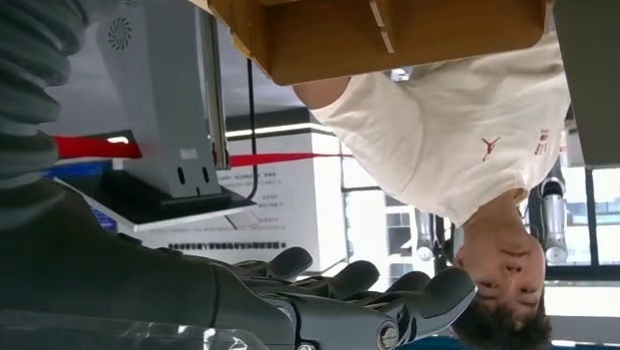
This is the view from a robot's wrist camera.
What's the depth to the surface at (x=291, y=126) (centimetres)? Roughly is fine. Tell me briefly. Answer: It's 568 cm away.
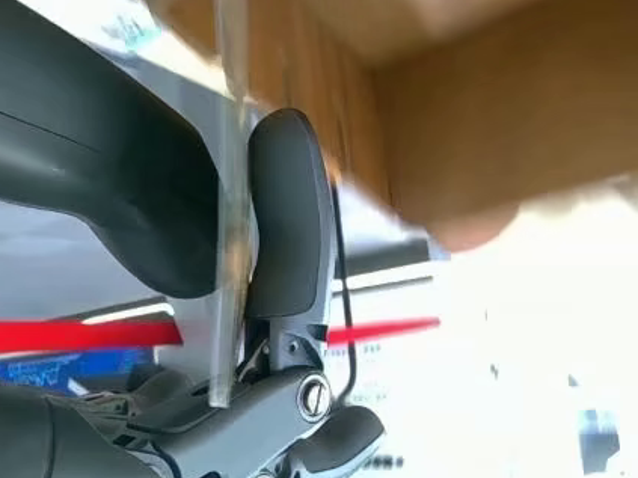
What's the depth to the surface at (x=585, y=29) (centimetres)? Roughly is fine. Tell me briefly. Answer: It's 21 cm away.
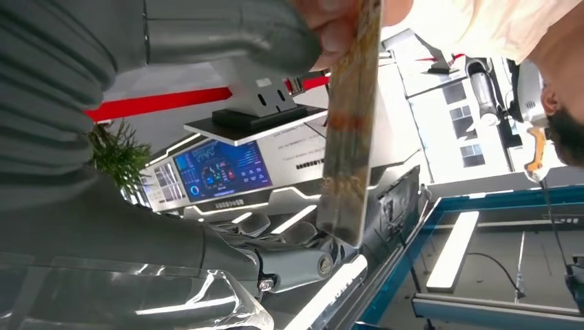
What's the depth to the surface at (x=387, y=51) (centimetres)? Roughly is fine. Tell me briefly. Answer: It's 512 cm away.
